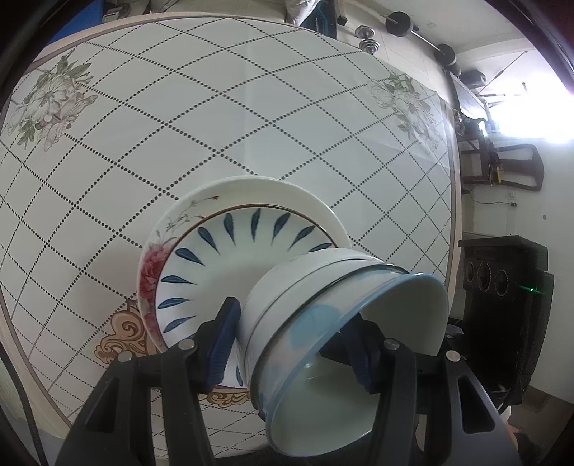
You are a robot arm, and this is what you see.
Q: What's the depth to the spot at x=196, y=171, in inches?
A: The camera is 7.2 inches from the spot at x=196, y=171.
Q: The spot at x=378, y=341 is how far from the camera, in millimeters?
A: It's 81 millimeters away.
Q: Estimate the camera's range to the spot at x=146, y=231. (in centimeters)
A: 17.4 centimeters from the camera.
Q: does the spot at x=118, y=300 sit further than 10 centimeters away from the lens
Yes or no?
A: Yes.
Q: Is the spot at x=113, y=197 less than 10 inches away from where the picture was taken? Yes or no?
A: Yes.
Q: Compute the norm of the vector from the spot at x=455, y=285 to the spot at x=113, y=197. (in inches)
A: Roughly 24.2 inches in a straight line.
